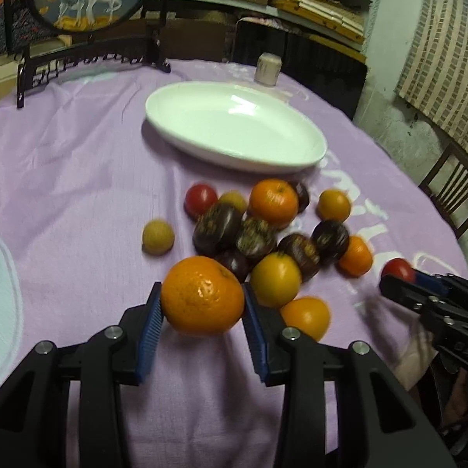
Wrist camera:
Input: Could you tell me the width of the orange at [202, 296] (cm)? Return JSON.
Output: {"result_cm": 4}
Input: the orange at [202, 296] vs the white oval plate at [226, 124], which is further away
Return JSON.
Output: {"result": "white oval plate"}
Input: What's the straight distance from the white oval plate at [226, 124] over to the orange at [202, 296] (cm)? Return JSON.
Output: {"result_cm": 29}
